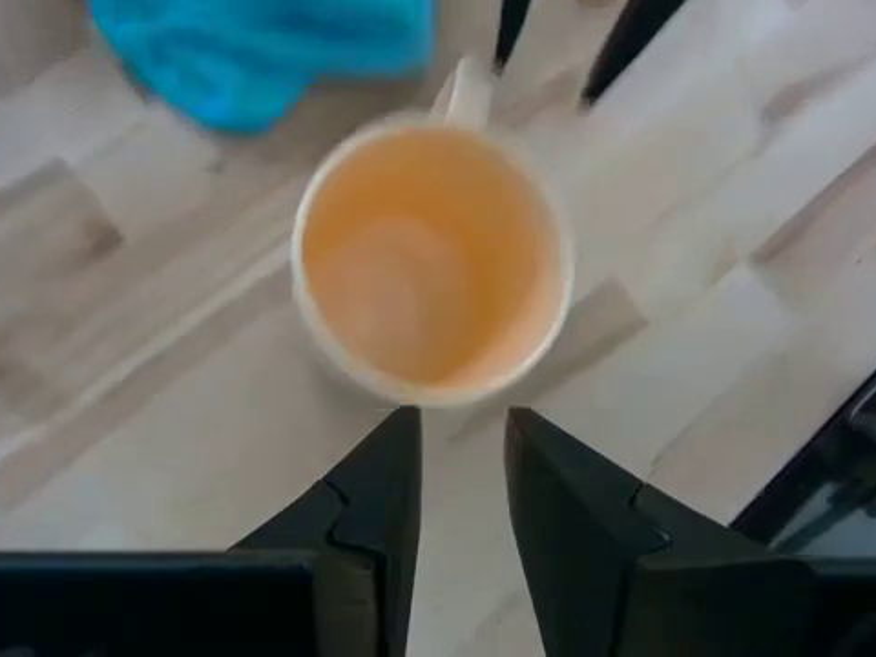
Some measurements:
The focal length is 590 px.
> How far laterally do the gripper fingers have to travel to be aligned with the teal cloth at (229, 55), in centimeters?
Approximately 9.0 cm left.
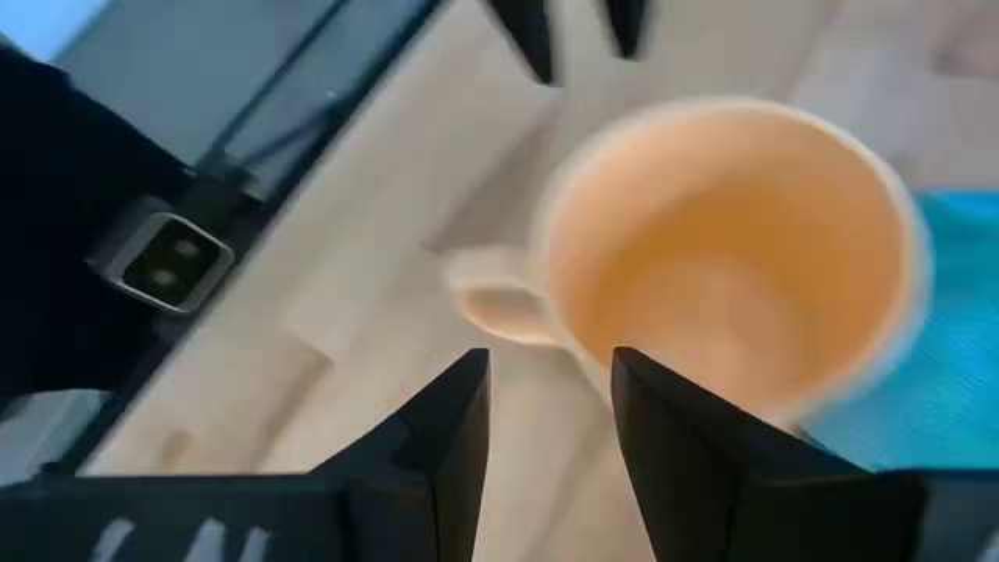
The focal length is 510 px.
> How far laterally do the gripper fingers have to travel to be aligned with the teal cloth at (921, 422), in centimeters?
Approximately 10.0 cm right.
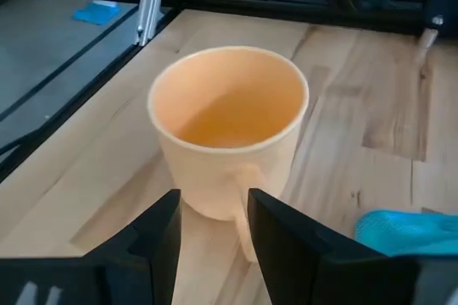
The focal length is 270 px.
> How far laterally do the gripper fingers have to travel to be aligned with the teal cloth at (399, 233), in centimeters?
Approximately 11.1 cm right.
